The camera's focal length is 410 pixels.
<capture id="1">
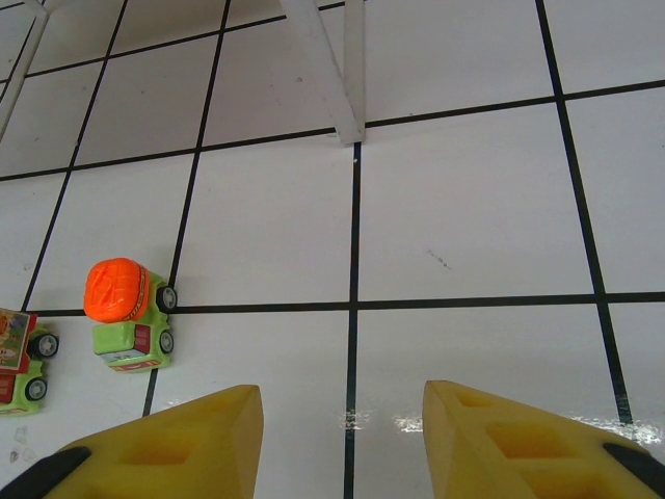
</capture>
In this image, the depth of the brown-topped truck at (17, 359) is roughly 20 centimeters.
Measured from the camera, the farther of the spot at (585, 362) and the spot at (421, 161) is the spot at (421, 161).
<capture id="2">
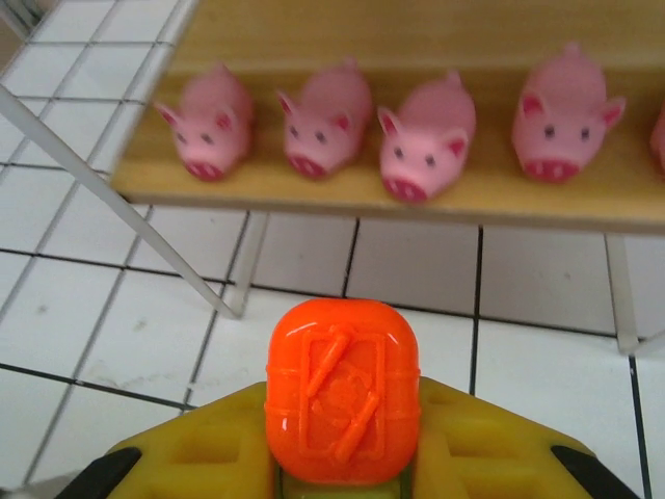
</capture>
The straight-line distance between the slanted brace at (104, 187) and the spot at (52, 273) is 25 centimeters.
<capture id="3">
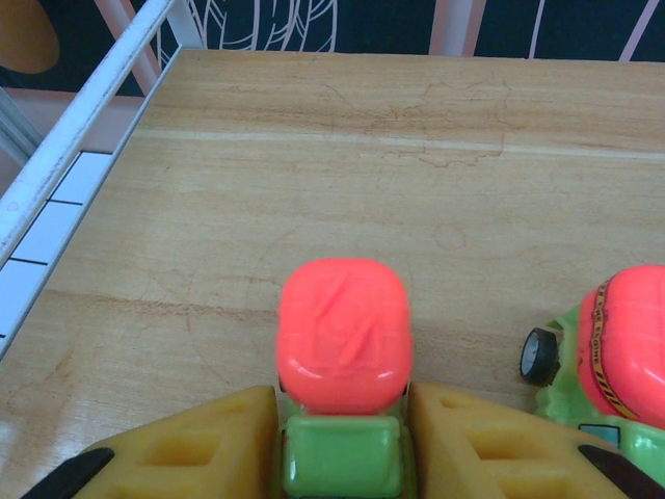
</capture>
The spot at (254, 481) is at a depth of 7 centimeters.
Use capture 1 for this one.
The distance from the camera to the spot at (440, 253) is 18 centimeters.
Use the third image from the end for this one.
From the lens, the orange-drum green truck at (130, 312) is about 18 centimeters away.
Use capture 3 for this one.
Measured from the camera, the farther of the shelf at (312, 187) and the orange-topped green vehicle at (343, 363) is the shelf.
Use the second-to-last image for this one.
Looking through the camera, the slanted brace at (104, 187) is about 18 centimeters away.
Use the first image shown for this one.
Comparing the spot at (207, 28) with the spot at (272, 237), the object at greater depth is the spot at (207, 28).
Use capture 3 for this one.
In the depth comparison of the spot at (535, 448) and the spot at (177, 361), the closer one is the spot at (535, 448).
